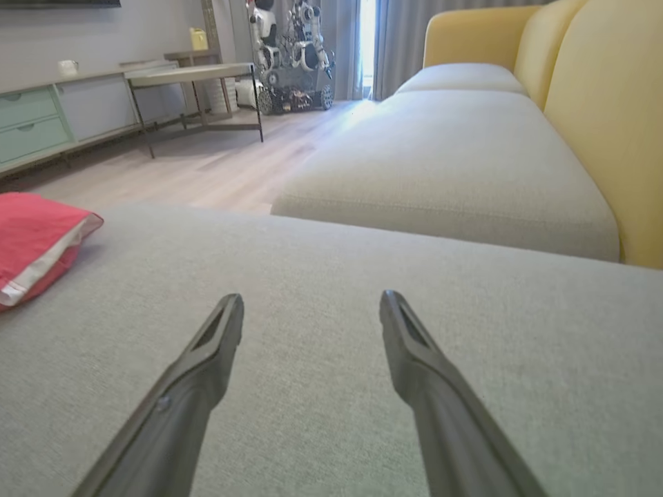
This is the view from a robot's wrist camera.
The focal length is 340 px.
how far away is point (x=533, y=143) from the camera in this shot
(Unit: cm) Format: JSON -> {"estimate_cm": 75.6}
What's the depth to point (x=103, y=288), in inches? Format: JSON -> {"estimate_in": 12.1}
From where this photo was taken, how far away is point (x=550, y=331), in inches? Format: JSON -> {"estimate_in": 9.5}
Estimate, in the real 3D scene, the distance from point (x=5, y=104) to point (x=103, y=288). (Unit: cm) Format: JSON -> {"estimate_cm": 210.0}
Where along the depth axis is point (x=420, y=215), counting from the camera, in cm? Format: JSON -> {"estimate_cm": 55.2}
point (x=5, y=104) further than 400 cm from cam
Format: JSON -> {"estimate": false}
